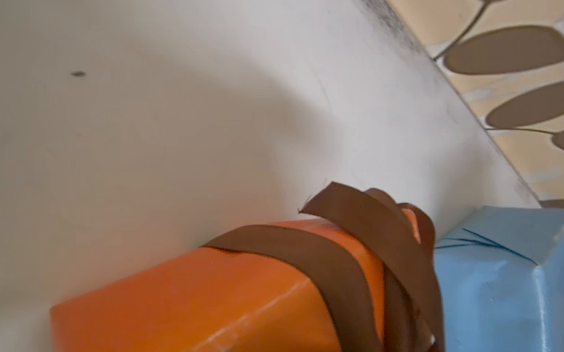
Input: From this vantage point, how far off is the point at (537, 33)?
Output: ~33.9 cm
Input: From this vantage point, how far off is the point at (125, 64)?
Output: ~13.2 cm
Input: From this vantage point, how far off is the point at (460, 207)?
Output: ~37.5 cm
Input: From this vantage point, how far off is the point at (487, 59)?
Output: ~37.3 cm
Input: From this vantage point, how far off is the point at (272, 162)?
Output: ~18.9 cm
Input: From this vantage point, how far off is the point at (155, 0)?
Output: ~14.5 cm
